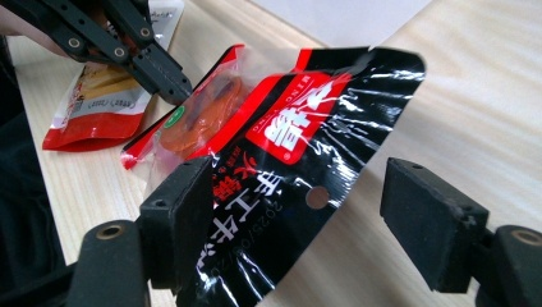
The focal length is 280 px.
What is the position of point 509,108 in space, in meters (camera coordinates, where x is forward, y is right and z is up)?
(0.133, 0.115, 0.022)

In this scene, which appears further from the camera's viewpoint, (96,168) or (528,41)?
(96,168)

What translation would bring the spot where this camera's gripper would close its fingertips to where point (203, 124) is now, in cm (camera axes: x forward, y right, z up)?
(4.0, -4.6, 2.2)

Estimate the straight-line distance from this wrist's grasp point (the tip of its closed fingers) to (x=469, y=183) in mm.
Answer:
81

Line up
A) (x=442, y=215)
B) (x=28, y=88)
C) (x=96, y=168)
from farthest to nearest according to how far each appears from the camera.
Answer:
(x=28, y=88)
(x=96, y=168)
(x=442, y=215)

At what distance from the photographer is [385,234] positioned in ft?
0.406

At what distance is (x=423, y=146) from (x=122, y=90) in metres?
0.202

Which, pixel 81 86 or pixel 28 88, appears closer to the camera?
pixel 81 86

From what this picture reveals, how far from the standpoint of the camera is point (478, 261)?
0.062m

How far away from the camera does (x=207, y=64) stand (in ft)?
0.698

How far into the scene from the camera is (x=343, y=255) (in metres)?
0.125

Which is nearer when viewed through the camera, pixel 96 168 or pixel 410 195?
pixel 410 195

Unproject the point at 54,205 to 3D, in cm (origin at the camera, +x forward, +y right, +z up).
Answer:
(19.3, -15.2, -3.6)

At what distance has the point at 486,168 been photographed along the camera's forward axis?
124 millimetres

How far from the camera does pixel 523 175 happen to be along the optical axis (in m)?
0.118

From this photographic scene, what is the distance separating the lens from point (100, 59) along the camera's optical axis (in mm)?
167

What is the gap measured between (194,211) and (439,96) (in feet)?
0.451

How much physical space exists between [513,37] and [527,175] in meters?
0.081

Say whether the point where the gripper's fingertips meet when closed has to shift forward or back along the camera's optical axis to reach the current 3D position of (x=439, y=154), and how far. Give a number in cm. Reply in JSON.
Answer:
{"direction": "forward", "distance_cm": 2.0}

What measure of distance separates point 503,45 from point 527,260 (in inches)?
5.73

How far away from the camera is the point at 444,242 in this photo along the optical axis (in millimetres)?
67

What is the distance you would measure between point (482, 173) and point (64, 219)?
0.797ft

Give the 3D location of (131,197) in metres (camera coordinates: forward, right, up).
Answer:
(0.176, -0.089, -0.028)

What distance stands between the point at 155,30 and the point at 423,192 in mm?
250

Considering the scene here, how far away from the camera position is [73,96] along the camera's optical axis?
0.720 ft

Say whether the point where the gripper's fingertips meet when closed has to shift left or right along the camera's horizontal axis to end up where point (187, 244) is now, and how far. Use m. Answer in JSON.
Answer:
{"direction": "left", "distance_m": 0.031}

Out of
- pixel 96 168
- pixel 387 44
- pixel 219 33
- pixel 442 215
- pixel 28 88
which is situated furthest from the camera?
pixel 28 88
